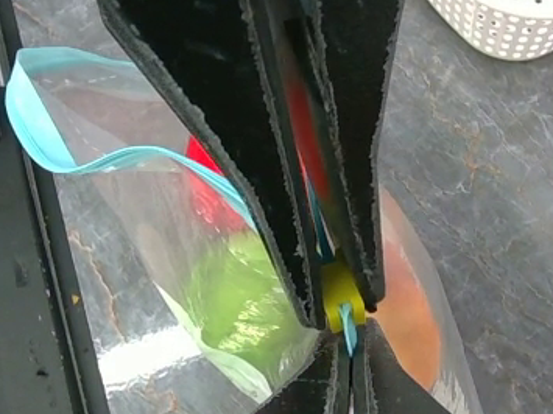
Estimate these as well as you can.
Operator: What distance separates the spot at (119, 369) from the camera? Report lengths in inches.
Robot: About 16.4 inches.
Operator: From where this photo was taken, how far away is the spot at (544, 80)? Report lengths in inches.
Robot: About 18.6 inches.
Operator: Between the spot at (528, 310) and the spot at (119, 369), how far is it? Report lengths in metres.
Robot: About 0.281 metres.
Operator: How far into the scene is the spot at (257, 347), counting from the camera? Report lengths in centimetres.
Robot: About 24.3 centimetres.
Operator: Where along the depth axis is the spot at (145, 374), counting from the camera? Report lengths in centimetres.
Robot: About 41.3 centimetres.
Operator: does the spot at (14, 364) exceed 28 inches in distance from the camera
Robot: Nope.
